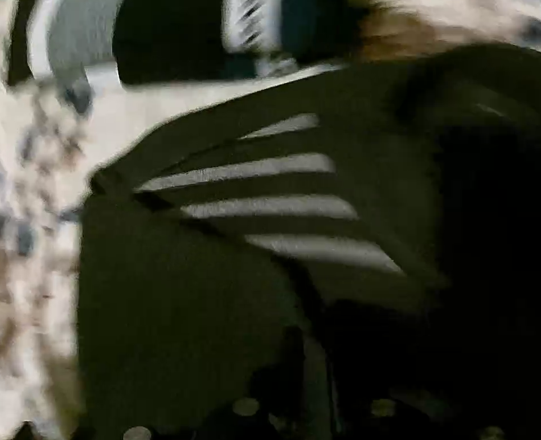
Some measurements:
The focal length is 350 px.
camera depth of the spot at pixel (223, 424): 8 centimeters
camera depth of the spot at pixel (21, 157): 24 centimeters
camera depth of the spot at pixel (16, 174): 24 centimeters
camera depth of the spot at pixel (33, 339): 21 centimeters
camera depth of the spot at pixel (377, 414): 7 centimeters
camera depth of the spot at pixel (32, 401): 21 centimeters
